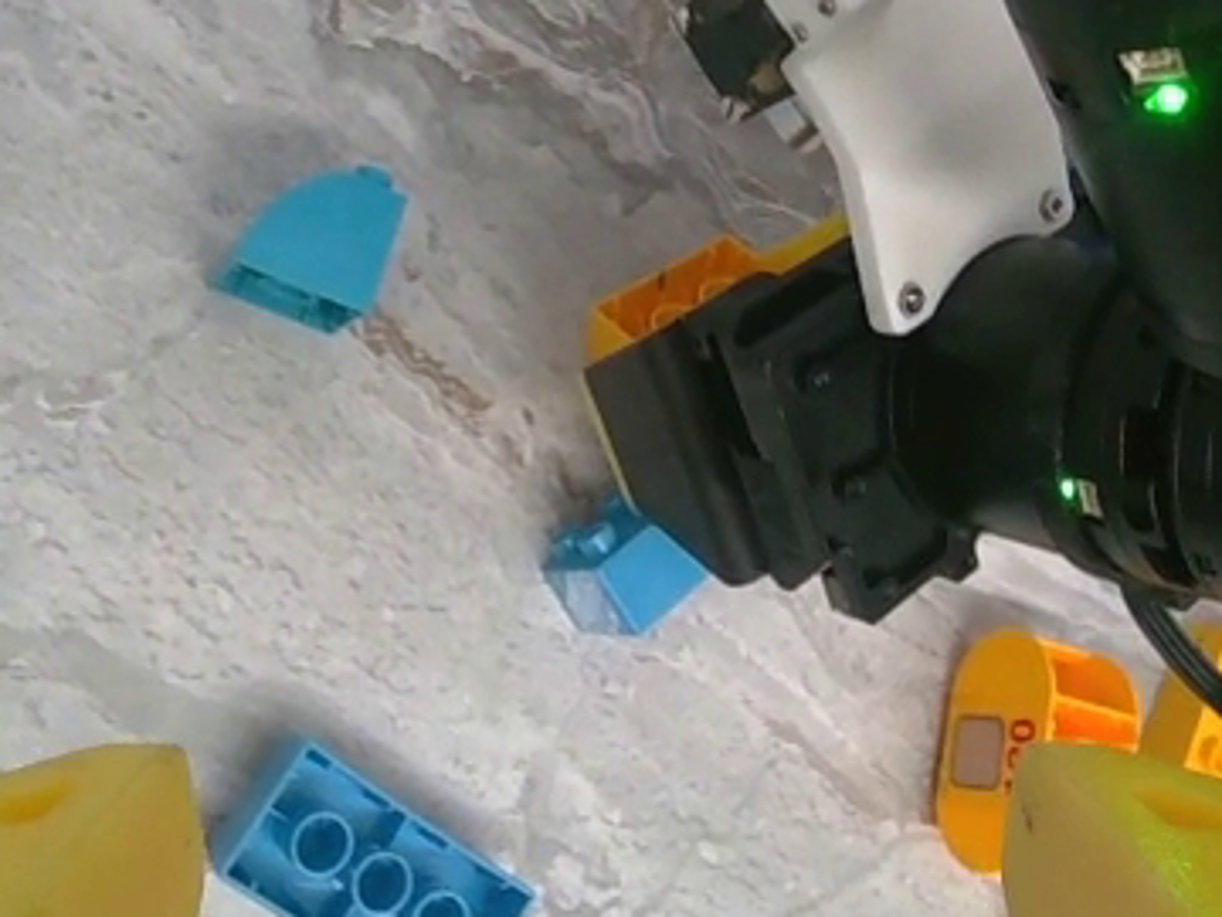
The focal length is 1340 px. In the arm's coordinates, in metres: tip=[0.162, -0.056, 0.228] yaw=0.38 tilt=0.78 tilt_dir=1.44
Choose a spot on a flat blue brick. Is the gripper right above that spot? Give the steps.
Flat blue brick: at (371, 874)
Going straight down, the gripper lands at: (163, 672)
Offset right in the picture ≈ 0.043 m
Offset up in the picture ≈ -0.042 m
Picture right, in the arm's axes = (cos(yaw), sin(yaw)) = (cos(0.38), sin(0.38)) = (0.929, 0.371)
Picture up, in the arm's axes = (-sin(yaw), cos(yaw)) = (-0.371, 0.929)
Move = offset right × picture right + offset up × picture up = 0.043 × (0.929, 0.371) + (-0.042) × (-0.371, 0.929) = (0.056, -0.023) m
New position = tip + move = (0.162, -0.056) + (0.056, -0.023) = (0.218, -0.079) m
Distance to move = √(0.056² + (-0.023)²) = 0.061 m
Lined up (within 0.02 m)? 0.061 ≥ 0.02, so no
